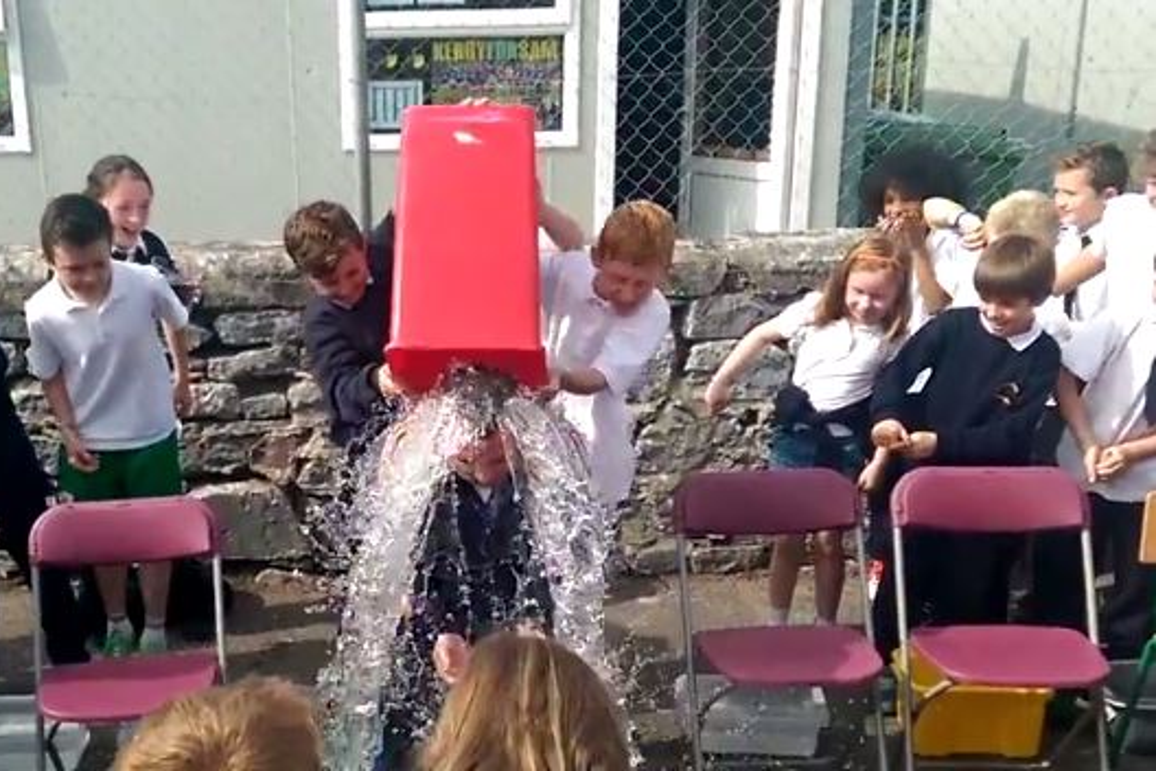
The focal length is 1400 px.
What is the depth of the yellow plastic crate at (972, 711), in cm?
343.0
